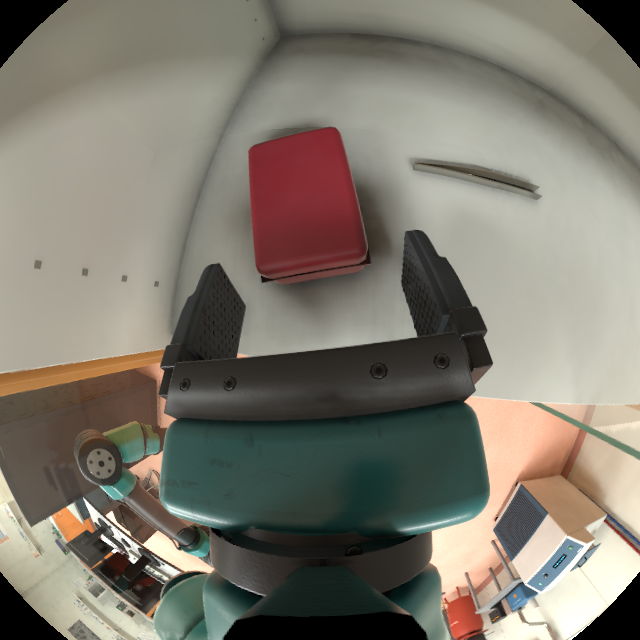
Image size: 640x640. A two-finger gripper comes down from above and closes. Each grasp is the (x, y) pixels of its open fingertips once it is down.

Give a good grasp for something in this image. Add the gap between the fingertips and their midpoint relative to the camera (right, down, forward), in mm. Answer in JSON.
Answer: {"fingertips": [[478, 162], [486, 197]], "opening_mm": 34, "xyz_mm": [128, -111, 141]}

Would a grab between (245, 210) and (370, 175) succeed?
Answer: Yes

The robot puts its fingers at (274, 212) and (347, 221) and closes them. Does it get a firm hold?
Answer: No

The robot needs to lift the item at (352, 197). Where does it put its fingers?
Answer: [[246, 225], [378, 202]]

